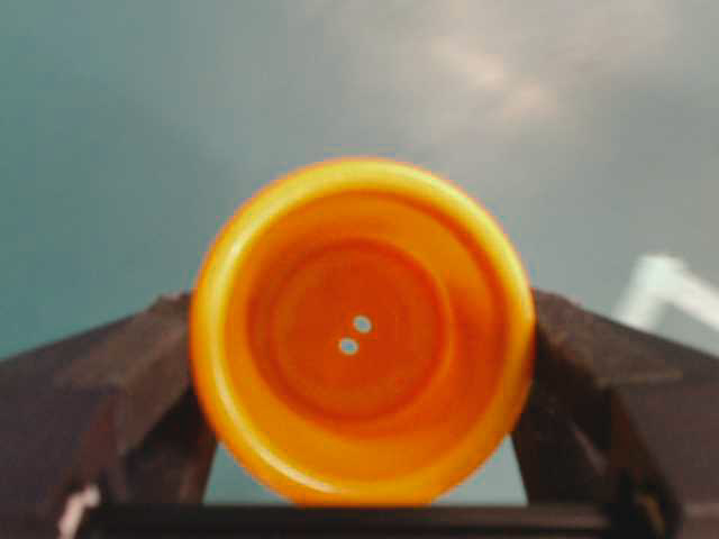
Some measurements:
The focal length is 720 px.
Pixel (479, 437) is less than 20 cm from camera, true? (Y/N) Y
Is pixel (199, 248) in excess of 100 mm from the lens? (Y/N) Y
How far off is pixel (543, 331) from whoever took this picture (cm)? 11.4 cm
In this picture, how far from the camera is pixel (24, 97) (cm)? 27.4 cm
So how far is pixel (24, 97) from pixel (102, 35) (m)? 0.039 m
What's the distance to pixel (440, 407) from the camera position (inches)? 5.3 in
